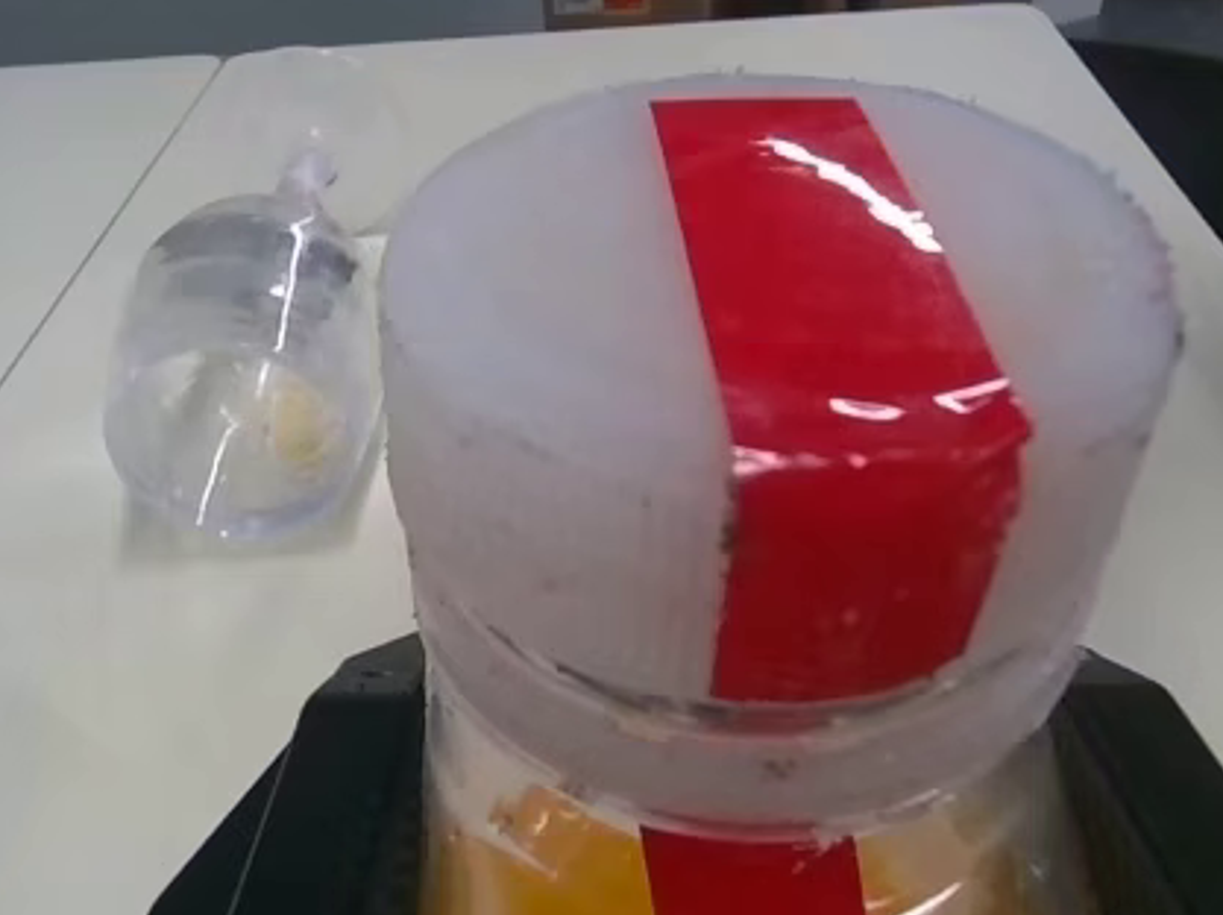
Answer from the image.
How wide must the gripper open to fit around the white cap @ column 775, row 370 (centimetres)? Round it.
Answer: 4cm
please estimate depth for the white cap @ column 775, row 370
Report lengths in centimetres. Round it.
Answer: 6cm, roughly.
